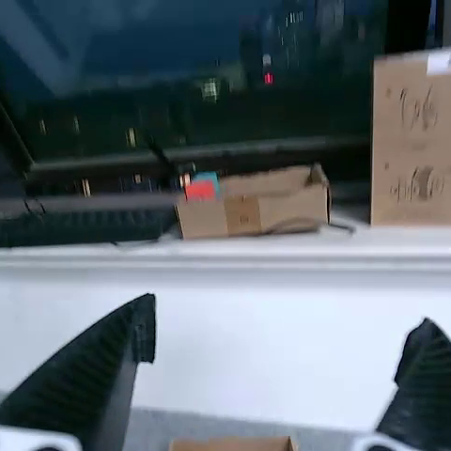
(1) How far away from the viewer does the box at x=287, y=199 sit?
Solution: 520 millimeters
